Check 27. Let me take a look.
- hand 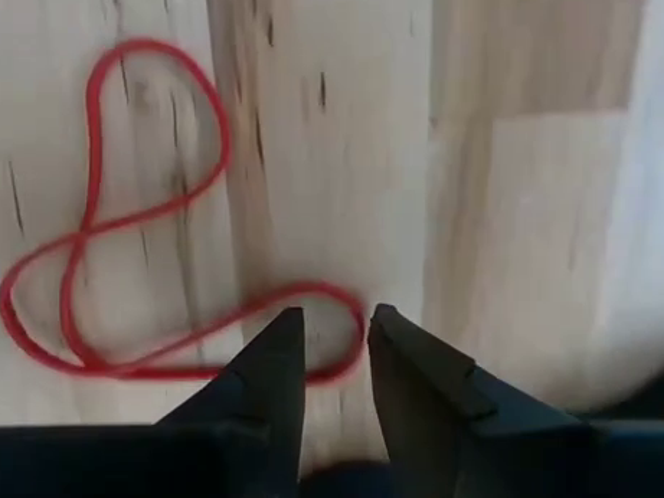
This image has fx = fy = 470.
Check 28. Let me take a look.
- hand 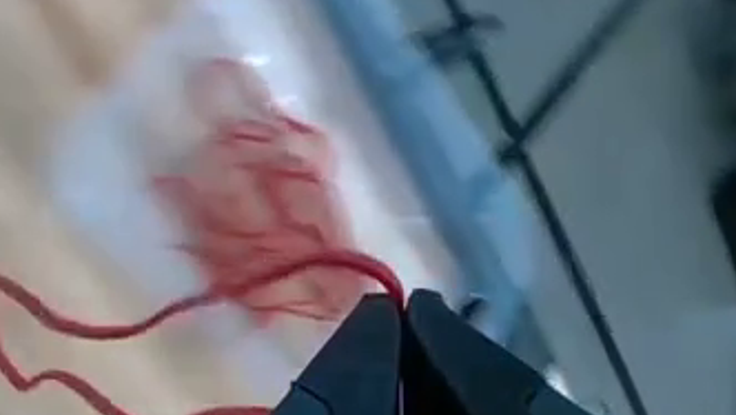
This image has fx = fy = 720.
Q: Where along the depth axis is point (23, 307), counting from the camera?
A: 25.9 centimetres
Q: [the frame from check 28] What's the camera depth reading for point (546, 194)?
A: 215.3 centimetres
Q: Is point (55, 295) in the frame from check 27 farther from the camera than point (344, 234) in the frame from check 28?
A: no
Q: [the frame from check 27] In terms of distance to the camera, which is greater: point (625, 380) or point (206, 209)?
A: point (625, 380)
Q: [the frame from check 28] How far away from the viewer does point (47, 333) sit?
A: 26.4 centimetres
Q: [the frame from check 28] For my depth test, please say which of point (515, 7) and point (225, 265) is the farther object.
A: point (515, 7)
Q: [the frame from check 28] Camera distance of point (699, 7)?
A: 319.1 centimetres
